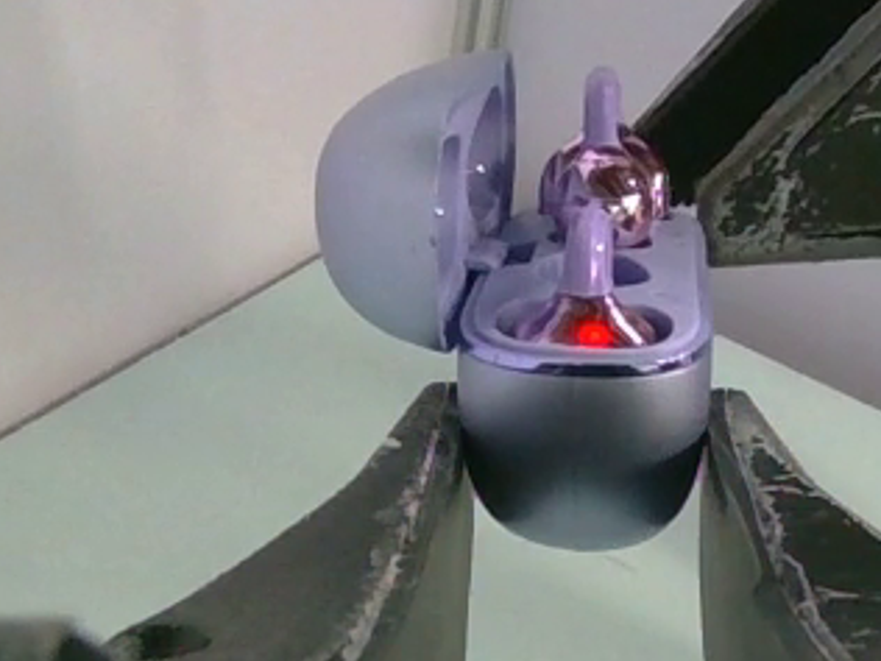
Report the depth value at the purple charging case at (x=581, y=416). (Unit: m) Its depth is about 0.120 metres.
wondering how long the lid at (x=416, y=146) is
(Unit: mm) 29 millimetres, roughly.
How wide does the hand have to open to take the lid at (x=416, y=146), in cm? I'd say 2.1 centimetres.
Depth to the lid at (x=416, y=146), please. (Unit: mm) Roughly 123 millimetres.
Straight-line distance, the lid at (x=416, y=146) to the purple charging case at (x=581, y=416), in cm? I'd say 3.2 centimetres.
